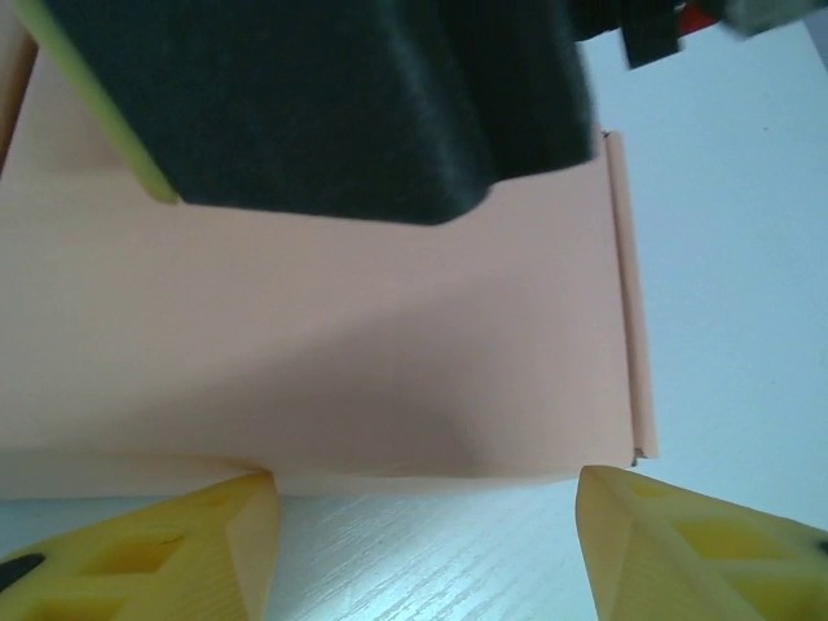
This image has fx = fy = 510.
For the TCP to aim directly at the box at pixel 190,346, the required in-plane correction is 1.5 in left and 1.1 in up.
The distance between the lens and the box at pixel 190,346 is 3.4 in.
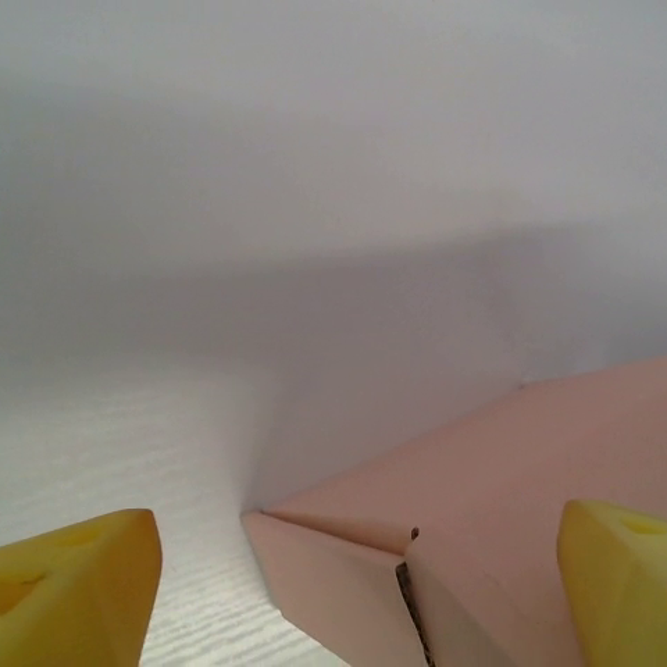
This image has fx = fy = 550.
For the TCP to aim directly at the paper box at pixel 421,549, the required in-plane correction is 0.6 in right and 0.5 in down.
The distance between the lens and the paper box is 4.2 in.
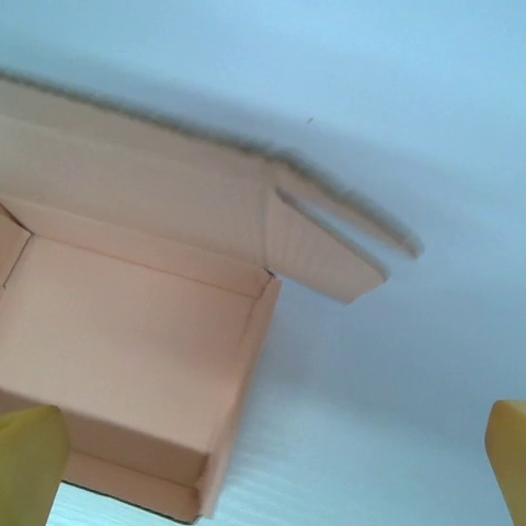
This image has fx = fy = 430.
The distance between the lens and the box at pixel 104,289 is 9.0 in.
